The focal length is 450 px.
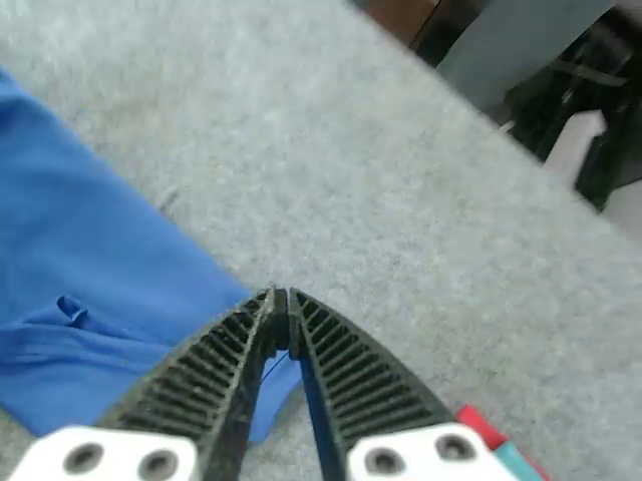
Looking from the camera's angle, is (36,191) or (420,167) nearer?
(36,191)

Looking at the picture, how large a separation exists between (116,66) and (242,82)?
0.083 meters

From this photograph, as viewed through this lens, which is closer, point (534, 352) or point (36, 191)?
point (36, 191)

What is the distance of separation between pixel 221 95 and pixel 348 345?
10.08 inches

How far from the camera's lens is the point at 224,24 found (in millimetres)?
333

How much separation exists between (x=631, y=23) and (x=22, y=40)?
126.9cm

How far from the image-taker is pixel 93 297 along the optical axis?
26.4 centimetres

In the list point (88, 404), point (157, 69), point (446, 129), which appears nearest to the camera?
point (88, 404)

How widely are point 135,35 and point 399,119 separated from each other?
197 mm

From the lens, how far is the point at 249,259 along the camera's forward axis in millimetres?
298

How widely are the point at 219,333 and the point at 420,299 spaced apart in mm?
231

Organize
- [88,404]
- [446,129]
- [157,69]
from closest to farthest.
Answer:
[88,404] → [157,69] → [446,129]

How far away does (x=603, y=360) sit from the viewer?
1.117 feet

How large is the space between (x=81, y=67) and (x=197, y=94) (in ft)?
0.245

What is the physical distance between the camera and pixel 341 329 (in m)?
0.113

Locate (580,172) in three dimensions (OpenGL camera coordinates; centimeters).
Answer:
(64.9, 15.6, -112.4)

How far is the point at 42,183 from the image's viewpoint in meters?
0.271

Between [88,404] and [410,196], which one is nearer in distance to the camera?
[88,404]

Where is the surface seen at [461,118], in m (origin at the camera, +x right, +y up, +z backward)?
(0.115, 0.093, -0.361)

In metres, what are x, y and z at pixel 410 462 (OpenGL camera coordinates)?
(0.015, -0.036, -0.072)

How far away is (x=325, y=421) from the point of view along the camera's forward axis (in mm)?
89

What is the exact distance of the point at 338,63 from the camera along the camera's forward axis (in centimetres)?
34.7

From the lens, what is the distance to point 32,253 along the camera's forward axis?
264 millimetres
